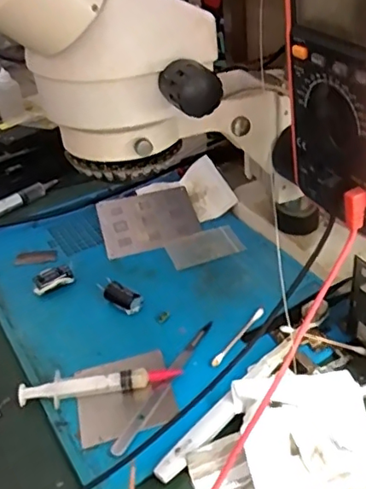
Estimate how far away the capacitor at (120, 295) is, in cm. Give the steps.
Edges: (97, 284), (140, 310)
Actual size ≈ 4.4 cm
Apparent size = √((140 − 97)² + (310 − 284)²) = 50 px
Focal length ≈ 530 px
Depth = focal length × actual size / apparent size = 530 × 4.4 / 50 = 46.6 cm
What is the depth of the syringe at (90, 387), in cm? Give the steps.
Edges: (17, 396), (181, 373)
Actual size ≈ 12.1 cm
Apparent size = √((181 − 17)² + (396 − 373)²) = 166 px
Depth = focal length × actual size / apparent size = 530 × 12.1 / 166 = 38.6 cm
